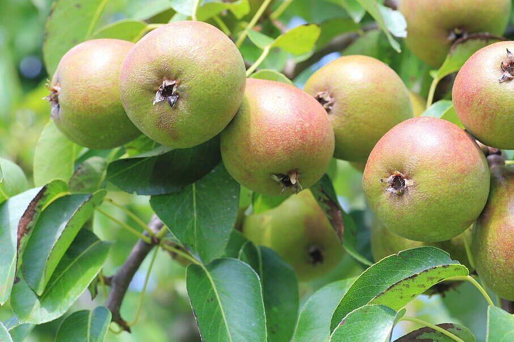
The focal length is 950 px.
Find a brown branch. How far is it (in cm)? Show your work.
Pixel: (129, 272)
Edge pixels: (113, 321), (155, 216)
Size in the image = √((155 − 113)² + (321 − 216)²) = 113 px
True size ≈ 7.0 cm
Distance = focal length × true size / size in the image = 950 × 7.0 / 113 = 58.8 cm
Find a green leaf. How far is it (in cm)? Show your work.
Pixel: (398, 279)
Edge pixels: (334, 312), (457, 261)
Size in the image = √((457 − 334)² + (312 − 261)²) = 133 px
True size ≈ 6.7 cm
Distance = focal length × true size / size in the image = 950 × 6.7 / 133 = 47.9 cm
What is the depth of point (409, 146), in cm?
47.8
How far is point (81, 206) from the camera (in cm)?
52.3
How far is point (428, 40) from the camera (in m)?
0.630
